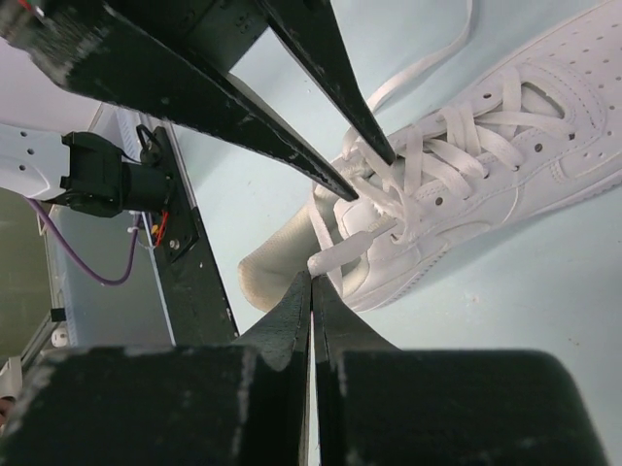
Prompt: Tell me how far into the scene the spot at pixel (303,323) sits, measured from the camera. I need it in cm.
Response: I'd estimate 9.3 cm.

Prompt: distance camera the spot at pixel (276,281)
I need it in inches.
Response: Approximately 10.0 in.

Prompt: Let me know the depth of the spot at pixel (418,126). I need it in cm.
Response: 19.9 cm.

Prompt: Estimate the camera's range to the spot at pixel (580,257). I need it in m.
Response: 0.222 m or so.

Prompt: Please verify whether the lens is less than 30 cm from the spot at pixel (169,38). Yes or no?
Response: yes

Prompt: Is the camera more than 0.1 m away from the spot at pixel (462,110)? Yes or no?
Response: yes

